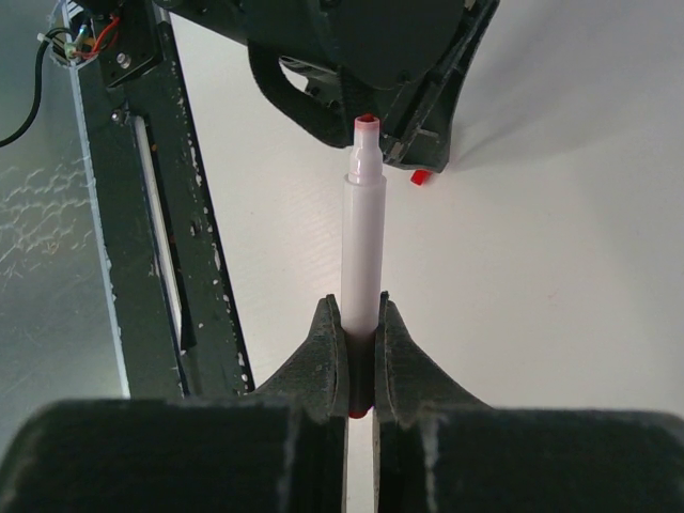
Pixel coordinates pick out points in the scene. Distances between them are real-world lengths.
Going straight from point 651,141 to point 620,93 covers 38 mm.
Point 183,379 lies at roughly 393 mm from the camera.
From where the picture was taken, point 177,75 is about 446 mm away.
